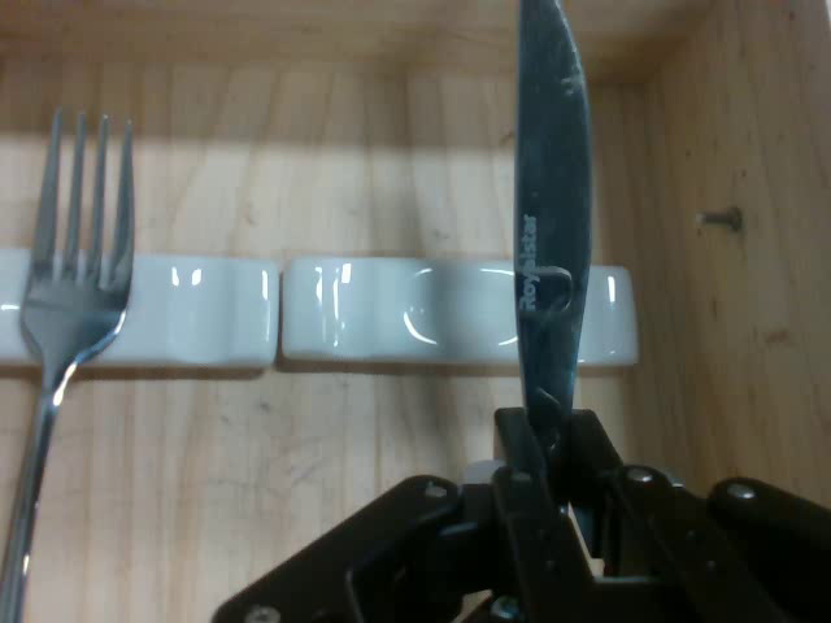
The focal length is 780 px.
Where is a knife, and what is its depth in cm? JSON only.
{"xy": [551, 234], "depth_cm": 17.5}
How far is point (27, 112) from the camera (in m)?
0.252
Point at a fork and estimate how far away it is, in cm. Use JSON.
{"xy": [72, 299], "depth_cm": 22.6}
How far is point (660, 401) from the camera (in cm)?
26.4
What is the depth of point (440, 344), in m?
0.247
